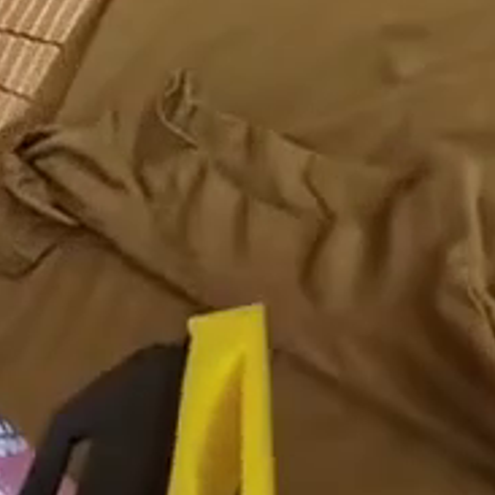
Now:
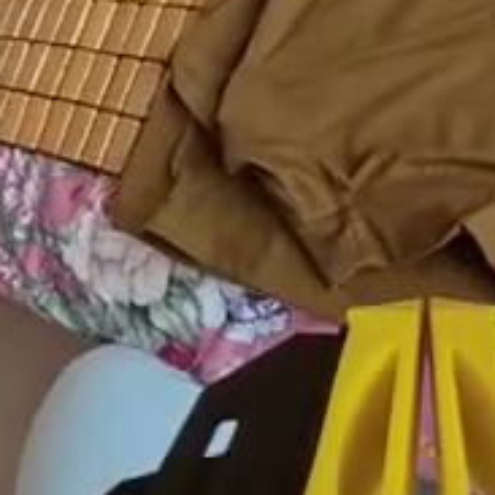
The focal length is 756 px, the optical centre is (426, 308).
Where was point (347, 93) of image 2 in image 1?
[98, 213]
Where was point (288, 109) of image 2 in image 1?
[63, 214]
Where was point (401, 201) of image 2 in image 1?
[107, 344]
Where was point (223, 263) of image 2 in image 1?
out of view
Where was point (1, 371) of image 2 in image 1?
out of view
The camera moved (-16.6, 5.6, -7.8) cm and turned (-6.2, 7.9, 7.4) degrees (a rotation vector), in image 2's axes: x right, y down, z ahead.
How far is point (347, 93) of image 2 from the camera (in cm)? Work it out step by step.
Same point in image 1: (98, 213)
Lens distortion: too large to triangulate
Estimated depth ~ 38.7 cm
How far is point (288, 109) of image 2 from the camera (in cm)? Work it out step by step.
Same point in image 1: (63, 214)
Lens distortion: too large to triangulate
Estimated depth ~ 39.3 cm
